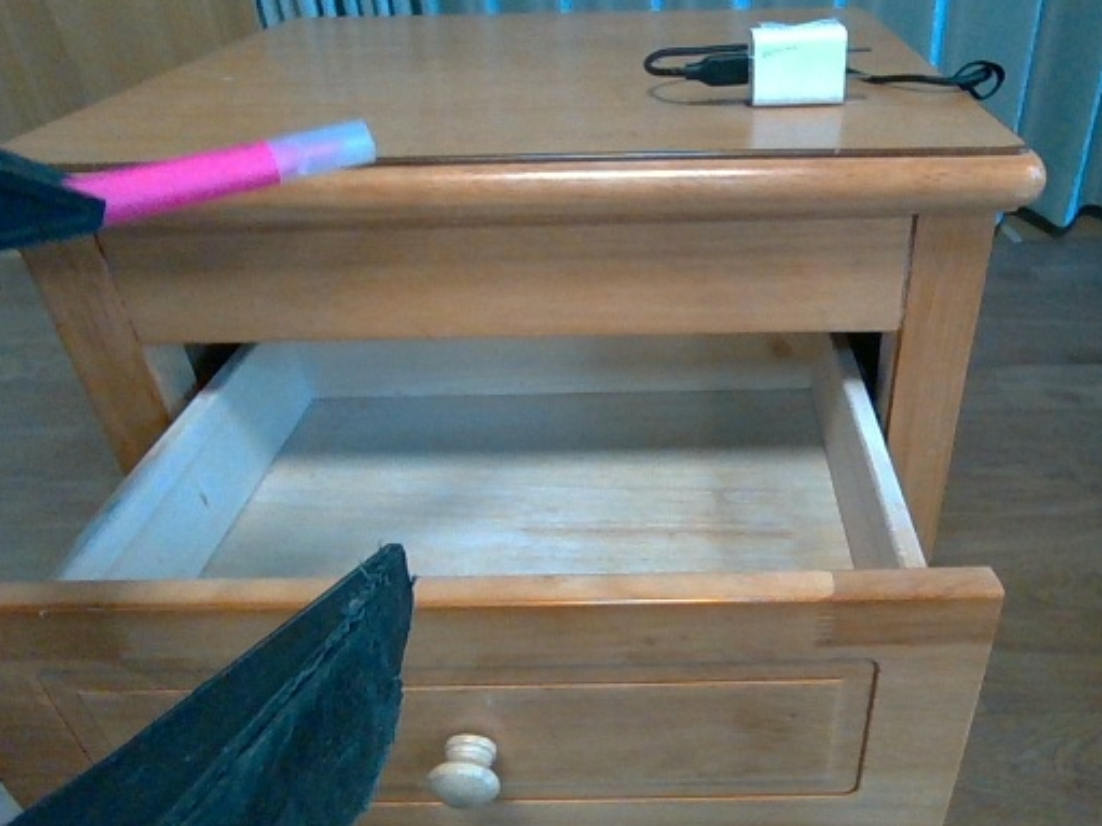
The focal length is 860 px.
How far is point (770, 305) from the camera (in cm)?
40.8
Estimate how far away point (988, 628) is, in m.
0.282
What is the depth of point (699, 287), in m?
0.403
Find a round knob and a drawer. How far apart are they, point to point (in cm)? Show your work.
Round knob: pixel (464, 783), depth ≈ 29.3 cm
Drawer: pixel (684, 611), depth ≈ 27.6 cm
Gap in the image plane ≈ 9.9 cm
Depth gap = 29.3 − 27.6 = 1.7 cm
Straight-line distance = √(gap in the image plane² + depth gap²) = √(9.9² + 1.7²) = 10.0 cm
